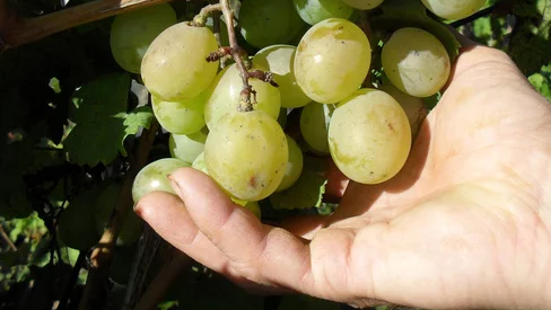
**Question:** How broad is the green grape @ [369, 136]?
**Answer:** 2.4 cm

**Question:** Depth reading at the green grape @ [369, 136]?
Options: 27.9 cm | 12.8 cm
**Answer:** 27.9 cm

